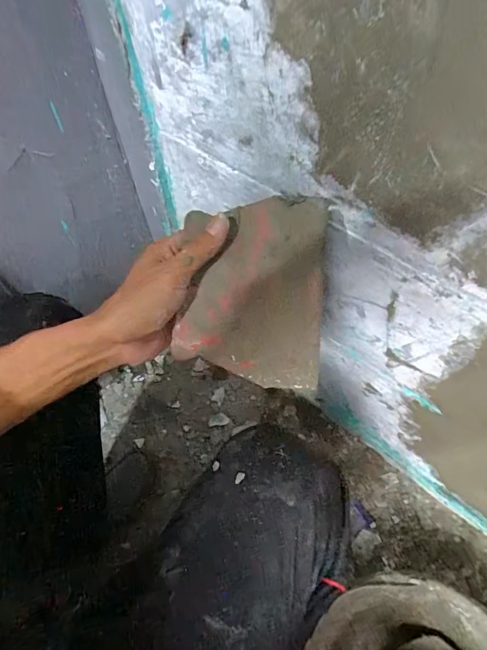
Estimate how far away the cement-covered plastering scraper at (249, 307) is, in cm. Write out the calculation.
Edges: (271, 196), (271, 387)
Physical size ≈ 17.2 cm
Apparent size = 387 - 196 = 191 px
Focal length ≈ 390 px
Depth = focal length × physical size / apparent size = 390 × 17.2 / 191 = 35.1 cm
